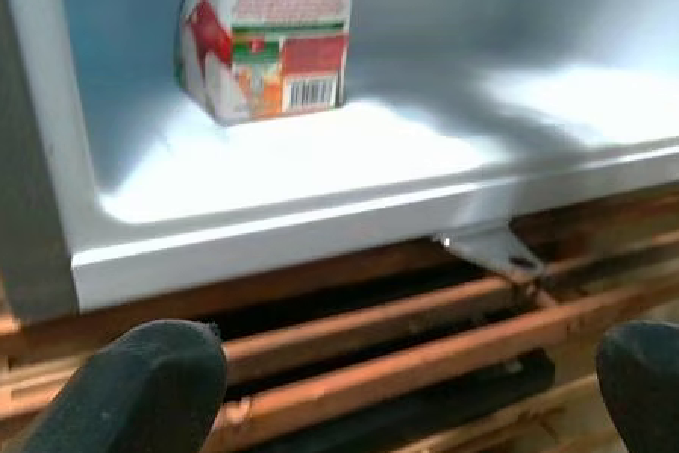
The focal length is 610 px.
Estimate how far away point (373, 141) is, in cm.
30.5
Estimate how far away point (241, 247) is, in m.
0.26
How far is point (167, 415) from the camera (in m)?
0.08
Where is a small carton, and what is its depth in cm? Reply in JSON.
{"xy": [264, 20], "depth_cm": 29.3}
